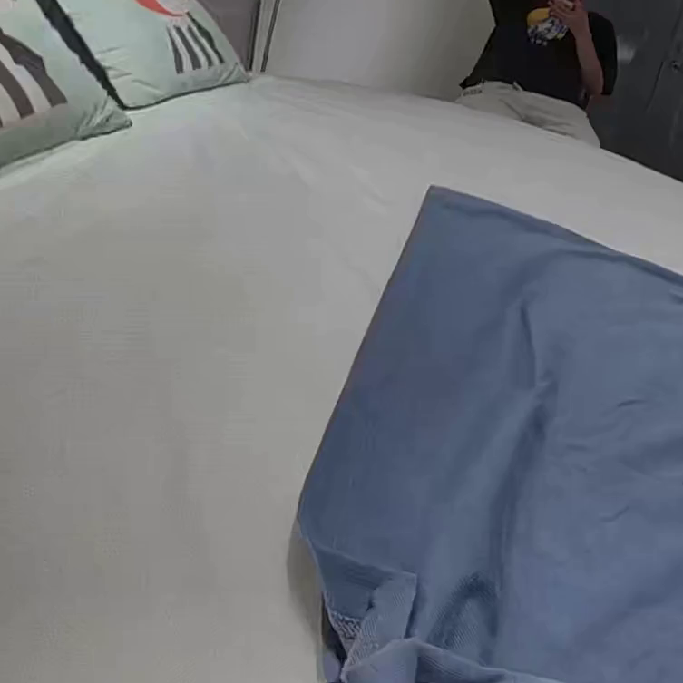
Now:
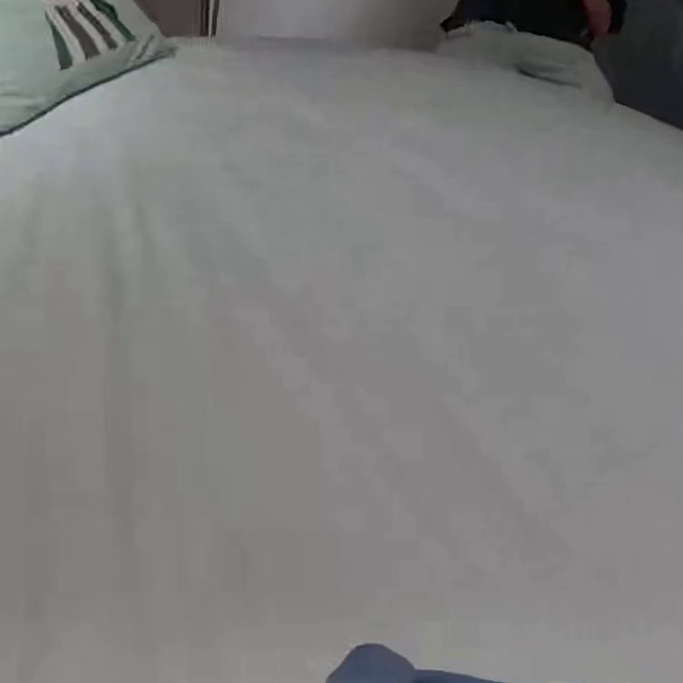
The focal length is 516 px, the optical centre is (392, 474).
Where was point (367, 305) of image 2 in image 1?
[421, 199]
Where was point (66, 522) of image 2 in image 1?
[263, 236]
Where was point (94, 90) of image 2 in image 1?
[197, 94]
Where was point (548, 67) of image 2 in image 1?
[550, 120]
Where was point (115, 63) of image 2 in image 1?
[211, 78]
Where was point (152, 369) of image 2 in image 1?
[303, 201]
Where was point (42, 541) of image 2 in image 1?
[248, 240]
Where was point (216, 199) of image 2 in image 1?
[320, 153]
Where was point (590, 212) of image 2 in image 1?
[563, 192]
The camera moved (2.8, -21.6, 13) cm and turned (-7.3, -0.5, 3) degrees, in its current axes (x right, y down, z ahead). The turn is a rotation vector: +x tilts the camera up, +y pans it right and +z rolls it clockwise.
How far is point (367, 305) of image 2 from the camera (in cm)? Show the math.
Same point in image 1: (421, 199)
Lens distortion: too large to triangulate
Estimated depth ≈ 26.6 cm
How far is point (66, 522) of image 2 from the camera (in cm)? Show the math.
Same point in image 1: (263, 236)
Lens distortion: too large to triangulate
Estimated depth ≈ 17.1 cm
